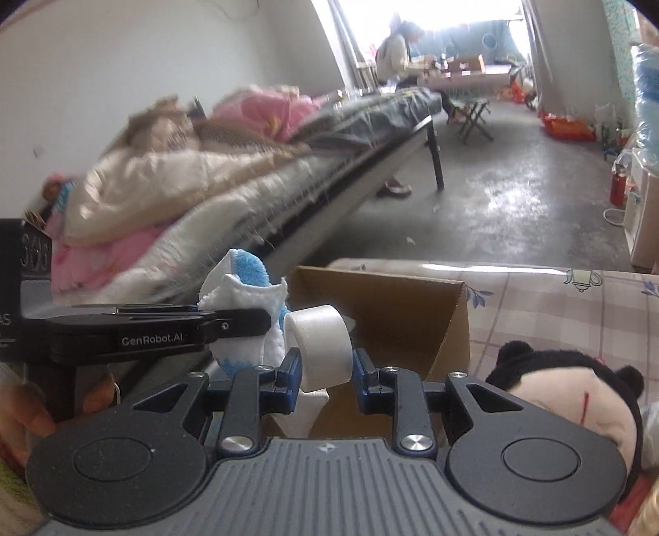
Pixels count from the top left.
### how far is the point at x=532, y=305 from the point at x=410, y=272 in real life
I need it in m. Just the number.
0.193

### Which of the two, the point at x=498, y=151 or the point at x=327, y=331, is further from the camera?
point at x=498, y=151

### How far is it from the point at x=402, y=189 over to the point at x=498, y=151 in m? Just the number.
0.784

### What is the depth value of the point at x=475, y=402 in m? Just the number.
0.070

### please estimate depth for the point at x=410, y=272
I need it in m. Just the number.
0.460

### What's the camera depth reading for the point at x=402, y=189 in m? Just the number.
1.522

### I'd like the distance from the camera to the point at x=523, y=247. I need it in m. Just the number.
0.969

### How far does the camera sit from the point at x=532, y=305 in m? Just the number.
0.322

